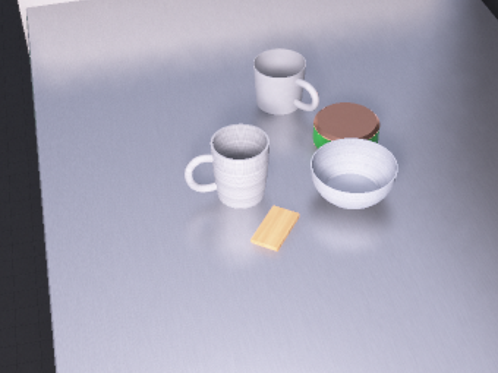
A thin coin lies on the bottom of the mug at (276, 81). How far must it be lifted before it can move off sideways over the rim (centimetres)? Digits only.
6
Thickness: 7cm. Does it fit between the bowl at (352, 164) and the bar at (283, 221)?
no
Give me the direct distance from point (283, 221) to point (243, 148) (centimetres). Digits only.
11
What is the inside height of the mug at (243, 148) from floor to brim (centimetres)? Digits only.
8
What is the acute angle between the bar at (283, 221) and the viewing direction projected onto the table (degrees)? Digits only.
26
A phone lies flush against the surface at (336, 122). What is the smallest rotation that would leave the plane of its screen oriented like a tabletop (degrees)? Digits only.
0
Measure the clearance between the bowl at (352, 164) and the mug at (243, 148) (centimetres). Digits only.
5
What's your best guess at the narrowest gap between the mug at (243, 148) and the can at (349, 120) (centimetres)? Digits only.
9
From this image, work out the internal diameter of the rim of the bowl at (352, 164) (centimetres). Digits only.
10
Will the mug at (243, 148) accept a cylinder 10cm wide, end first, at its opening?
no
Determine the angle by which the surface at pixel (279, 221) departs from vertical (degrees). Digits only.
90
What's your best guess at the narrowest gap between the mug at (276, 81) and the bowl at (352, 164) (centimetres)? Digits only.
9
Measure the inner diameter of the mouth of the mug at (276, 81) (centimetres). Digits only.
7
